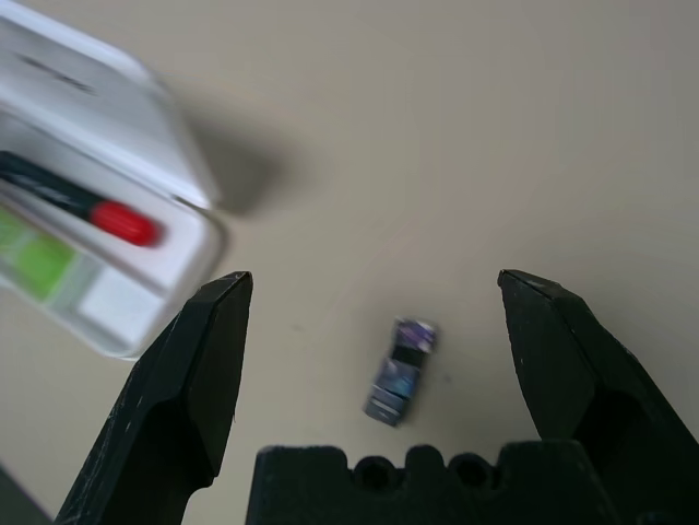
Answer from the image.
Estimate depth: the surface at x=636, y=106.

About 21.2 cm.

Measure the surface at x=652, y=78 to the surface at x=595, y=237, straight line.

About 9.1 cm.

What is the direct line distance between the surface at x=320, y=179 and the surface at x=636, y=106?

About 16.3 cm.

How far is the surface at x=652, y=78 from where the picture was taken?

About 21.5 cm.

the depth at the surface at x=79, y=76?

About 19.7 cm.

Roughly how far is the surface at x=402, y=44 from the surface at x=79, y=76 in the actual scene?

About 16.9 cm.

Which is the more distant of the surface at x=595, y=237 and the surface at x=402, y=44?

The surface at x=402, y=44.

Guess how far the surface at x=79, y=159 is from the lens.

About 26.3 cm.

